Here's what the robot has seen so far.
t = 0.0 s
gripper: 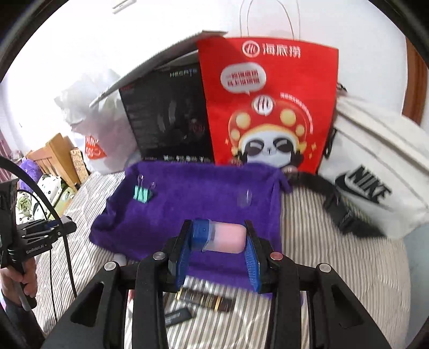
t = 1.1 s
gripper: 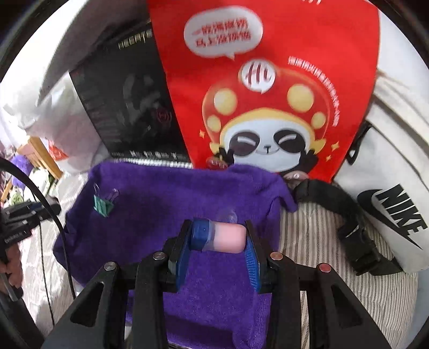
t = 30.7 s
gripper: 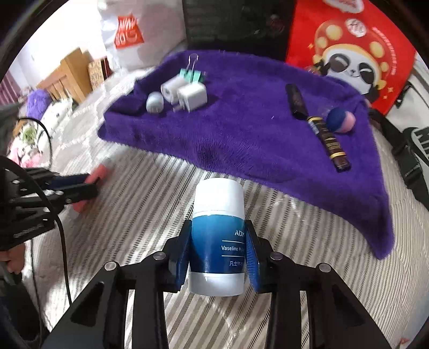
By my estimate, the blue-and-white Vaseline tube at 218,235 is 9.0 centimeters from the camera.
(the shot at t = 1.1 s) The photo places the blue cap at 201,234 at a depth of 9.2 centimeters.
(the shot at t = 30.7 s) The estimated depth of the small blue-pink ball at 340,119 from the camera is 14.8 centimeters.
